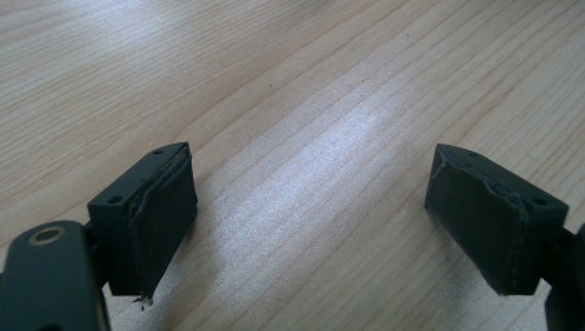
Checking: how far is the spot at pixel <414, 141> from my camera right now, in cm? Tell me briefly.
The spot at pixel <414, 141> has a depth from the camera of 11.6 centimeters.
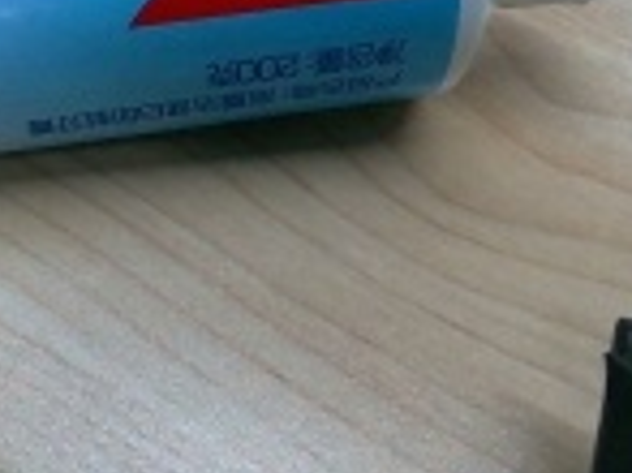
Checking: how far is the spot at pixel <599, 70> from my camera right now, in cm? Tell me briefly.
The spot at pixel <599, 70> has a depth from the camera of 14.7 centimeters.
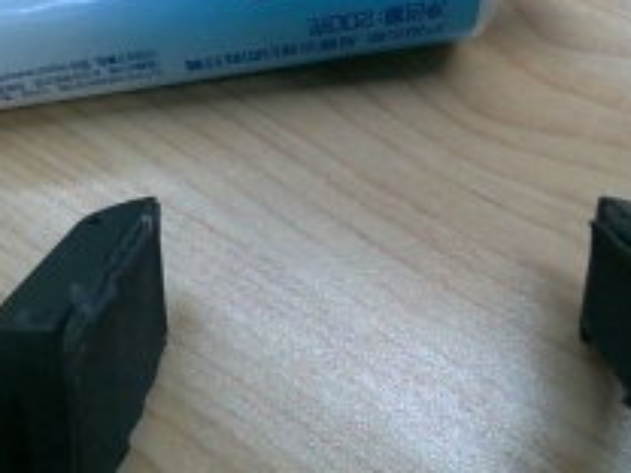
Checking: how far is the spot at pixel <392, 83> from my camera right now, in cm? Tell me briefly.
The spot at pixel <392, 83> has a depth from the camera of 12.9 centimeters.
